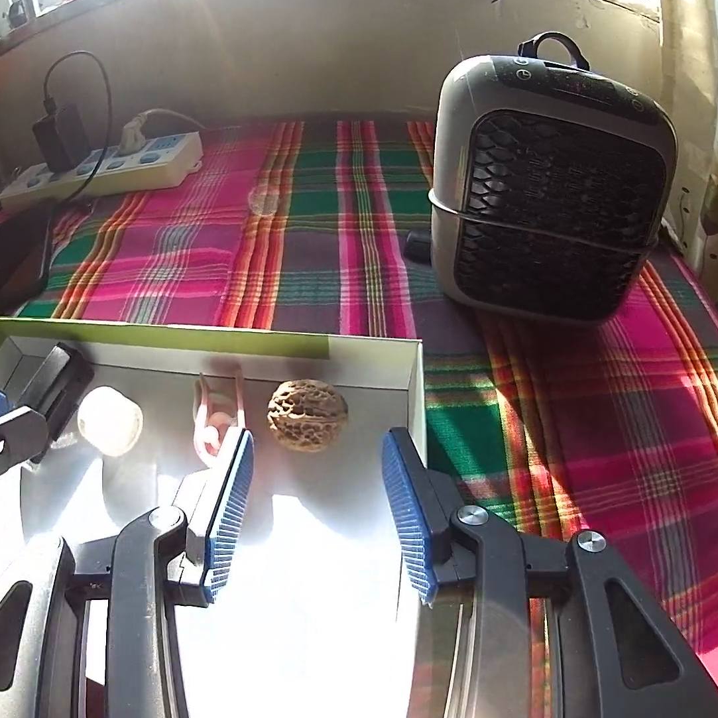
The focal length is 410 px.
Q1. if the fingers only open to 60 mm, is the walnut seen at [307, 410] too wide for them?
A1. no

Q2. Which horizontal direction must the pink translucent clip seen at [211, 422] itself travel to be centred in the picture?
A2. right

